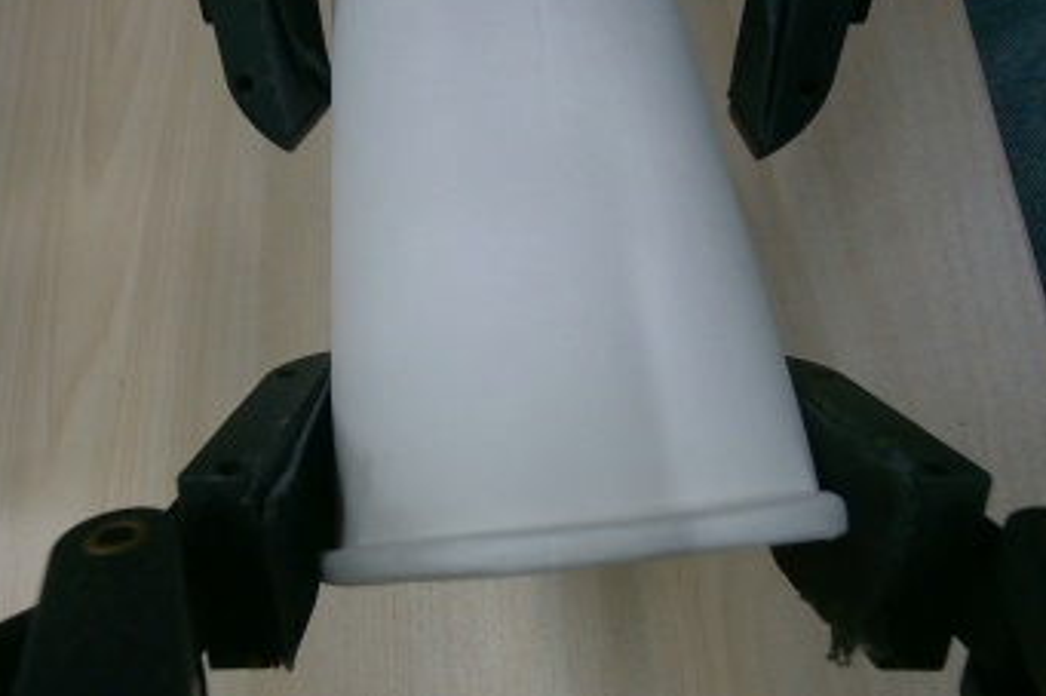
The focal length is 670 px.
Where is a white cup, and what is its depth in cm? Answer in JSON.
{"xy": [569, 418], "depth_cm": 6.4}
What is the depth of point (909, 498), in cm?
6.1
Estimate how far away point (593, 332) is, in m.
0.067
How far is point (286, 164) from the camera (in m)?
0.201
